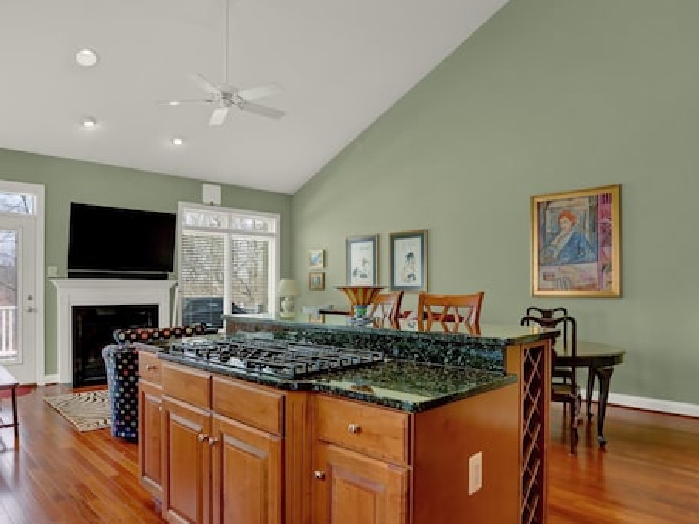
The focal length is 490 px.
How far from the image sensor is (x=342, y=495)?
5.27 feet

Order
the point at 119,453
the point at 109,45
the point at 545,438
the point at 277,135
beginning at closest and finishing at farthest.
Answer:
the point at 545,438 < the point at 119,453 < the point at 109,45 < the point at 277,135

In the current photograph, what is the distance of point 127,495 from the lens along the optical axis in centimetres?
276

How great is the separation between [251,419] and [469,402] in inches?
31.0

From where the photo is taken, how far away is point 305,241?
826 cm

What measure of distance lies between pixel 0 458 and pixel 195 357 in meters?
2.34

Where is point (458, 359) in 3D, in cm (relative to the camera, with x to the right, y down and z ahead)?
(44, 40, 206)

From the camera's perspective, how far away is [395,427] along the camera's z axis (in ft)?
4.82

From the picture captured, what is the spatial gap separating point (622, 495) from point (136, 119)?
5682 mm

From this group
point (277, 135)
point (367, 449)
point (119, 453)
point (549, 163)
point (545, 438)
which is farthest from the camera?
point (277, 135)

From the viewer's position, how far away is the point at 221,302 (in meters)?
7.52

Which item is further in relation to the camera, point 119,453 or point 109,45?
point 109,45

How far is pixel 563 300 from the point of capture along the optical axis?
18.1 feet

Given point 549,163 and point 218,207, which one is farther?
point 218,207

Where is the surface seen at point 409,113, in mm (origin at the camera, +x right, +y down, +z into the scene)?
(757, -1953, 6779)

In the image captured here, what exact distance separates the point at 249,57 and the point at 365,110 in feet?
6.85

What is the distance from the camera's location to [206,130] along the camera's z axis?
613 centimetres

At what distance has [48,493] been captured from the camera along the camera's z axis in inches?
107

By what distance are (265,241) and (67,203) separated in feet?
10.5

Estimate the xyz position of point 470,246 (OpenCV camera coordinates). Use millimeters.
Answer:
(1434, -175, 6173)

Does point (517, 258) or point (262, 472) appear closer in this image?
point (262, 472)

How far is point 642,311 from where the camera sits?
5.06m

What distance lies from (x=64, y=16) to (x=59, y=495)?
3.82 meters
